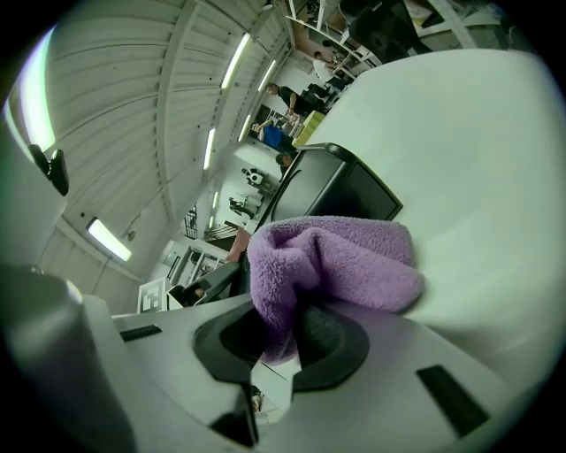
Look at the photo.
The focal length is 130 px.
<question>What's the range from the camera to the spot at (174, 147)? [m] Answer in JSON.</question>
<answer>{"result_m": 2.18}</answer>
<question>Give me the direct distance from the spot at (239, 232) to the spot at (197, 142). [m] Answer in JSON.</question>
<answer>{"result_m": 3.01}</answer>
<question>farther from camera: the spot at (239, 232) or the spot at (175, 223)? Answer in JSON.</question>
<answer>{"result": "spot at (175, 223)"}</answer>
